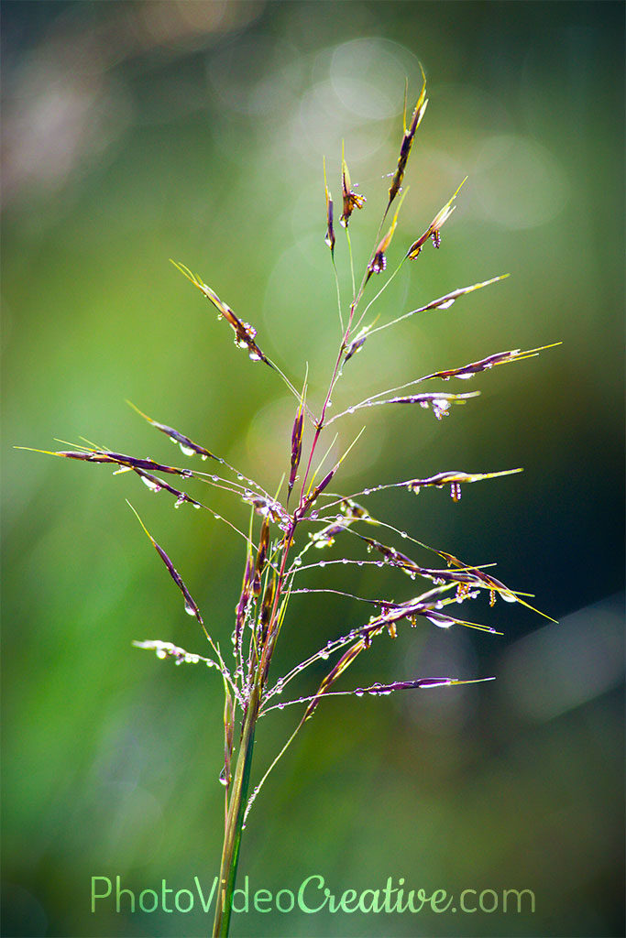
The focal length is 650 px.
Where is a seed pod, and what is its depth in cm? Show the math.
Location: (407, 140)
Edge pixels: (389, 205), (422, 69)
Apparent size = sqrt((422 - 389)^2 + (205 - 69)^2) = 140 px
True size ≈ 1.4 cm
Depth = focal length * true size / apparent size = 650 * 1.4 / 140 = 6.5 cm
